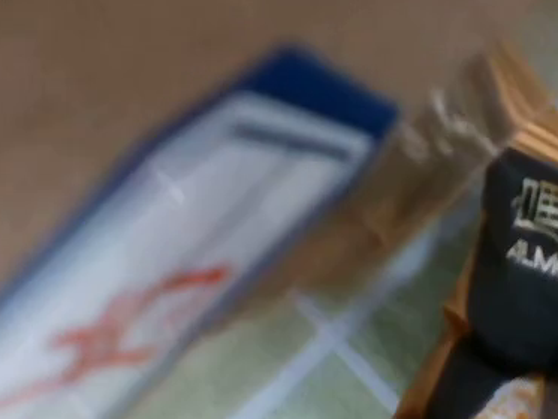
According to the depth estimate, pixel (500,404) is 11 centimeters from the camera.
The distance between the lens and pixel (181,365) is 16 centimeters.
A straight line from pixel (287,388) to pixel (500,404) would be 5 centimeters long.
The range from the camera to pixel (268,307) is 15 centimeters.
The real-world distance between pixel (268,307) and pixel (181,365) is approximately 2 centimeters.
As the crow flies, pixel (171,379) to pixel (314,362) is 3 centimeters.
